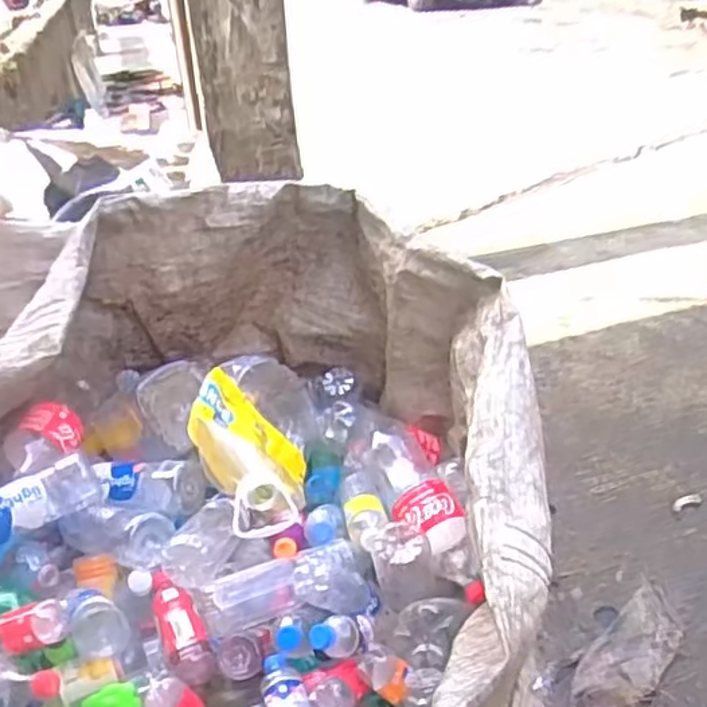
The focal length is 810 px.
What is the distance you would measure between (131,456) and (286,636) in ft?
1.95

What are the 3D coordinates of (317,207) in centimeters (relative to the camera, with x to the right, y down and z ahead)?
(-6.0, -23.3, 139.9)

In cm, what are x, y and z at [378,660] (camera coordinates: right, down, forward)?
(3.1, 38.8, 97.1)

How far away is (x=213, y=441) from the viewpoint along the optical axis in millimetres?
1144

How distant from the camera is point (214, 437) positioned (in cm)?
113.9

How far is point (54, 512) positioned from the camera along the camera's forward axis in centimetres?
119.0

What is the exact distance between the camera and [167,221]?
1387 millimetres

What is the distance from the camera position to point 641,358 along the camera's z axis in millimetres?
2460

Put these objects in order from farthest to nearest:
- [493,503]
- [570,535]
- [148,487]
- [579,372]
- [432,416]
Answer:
1. [579,372]
2. [570,535]
3. [432,416]
4. [148,487]
5. [493,503]

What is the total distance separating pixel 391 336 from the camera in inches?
53.92

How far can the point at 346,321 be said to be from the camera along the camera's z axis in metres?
1.49

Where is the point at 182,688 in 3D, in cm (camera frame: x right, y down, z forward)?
(-21.5, 42.0, 95.7)

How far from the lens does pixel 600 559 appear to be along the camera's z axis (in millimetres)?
1711

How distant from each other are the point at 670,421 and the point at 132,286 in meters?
1.44

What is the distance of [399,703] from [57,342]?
0.74 m

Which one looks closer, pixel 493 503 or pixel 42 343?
pixel 493 503

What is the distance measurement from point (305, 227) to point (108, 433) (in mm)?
515

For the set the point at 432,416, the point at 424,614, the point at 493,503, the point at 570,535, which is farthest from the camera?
the point at 570,535

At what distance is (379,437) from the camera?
122.1cm

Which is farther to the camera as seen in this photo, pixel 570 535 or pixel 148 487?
pixel 570 535

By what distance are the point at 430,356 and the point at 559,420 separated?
1.05 metres

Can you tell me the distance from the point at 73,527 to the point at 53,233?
57.9cm

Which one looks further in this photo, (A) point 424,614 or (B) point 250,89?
(B) point 250,89
